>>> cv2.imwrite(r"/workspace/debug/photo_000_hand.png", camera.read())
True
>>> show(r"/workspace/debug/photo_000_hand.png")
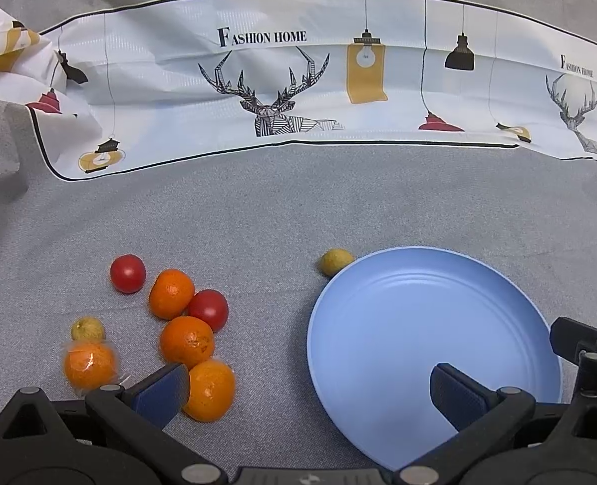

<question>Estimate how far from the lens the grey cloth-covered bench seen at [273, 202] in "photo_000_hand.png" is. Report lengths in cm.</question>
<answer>around 38 cm</answer>
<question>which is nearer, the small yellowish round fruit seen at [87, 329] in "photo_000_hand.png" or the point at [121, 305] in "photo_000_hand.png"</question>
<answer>the small yellowish round fruit seen at [87, 329] in "photo_000_hand.png"</answer>
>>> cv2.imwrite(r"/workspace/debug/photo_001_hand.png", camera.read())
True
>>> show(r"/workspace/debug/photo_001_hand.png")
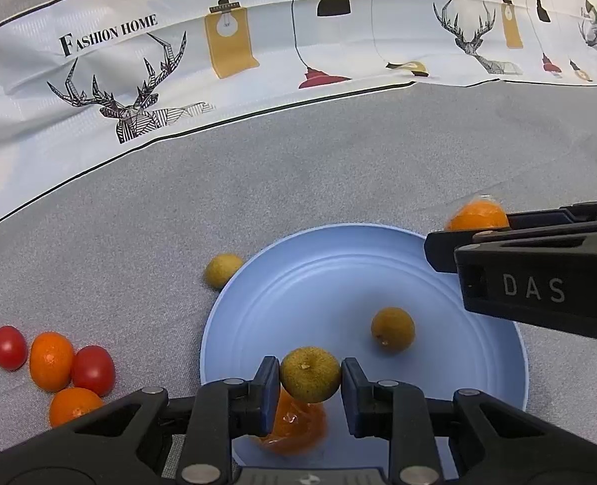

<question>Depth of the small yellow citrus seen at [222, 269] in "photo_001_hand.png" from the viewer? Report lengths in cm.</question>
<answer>around 26 cm</answer>
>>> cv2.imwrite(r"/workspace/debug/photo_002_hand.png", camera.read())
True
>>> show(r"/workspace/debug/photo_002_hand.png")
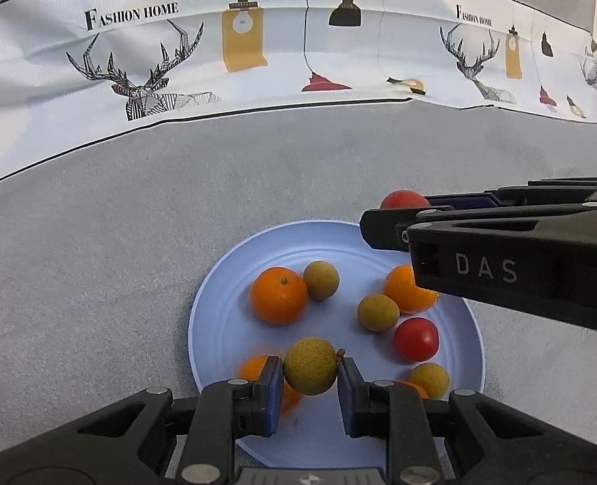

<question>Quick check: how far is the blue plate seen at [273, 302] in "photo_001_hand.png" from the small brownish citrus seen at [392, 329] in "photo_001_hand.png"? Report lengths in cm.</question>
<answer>around 8 cm</answer>
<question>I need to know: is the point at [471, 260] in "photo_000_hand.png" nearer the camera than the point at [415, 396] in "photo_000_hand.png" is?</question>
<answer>no</answer>
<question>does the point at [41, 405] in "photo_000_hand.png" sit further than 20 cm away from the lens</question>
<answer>no</answer>
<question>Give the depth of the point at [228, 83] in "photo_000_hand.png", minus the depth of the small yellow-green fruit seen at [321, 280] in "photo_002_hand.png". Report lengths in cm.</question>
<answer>24 cm</answer>
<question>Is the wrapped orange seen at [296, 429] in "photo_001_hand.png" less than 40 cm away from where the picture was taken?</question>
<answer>yes</answer>
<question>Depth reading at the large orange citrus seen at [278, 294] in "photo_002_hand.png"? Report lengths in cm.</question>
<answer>around 24 cm</answer>
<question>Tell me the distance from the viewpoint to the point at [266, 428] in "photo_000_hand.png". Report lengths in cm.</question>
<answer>around 22 cm</answer>
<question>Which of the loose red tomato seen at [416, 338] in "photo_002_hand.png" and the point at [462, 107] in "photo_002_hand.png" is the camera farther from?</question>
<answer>the point at [462, 107] in "photo_002_hand.png"</answer>
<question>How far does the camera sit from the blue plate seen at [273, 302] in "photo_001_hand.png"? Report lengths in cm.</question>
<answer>around 25 cm</answer>
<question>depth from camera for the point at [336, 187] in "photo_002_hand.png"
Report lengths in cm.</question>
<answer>around 36 cm</answer>
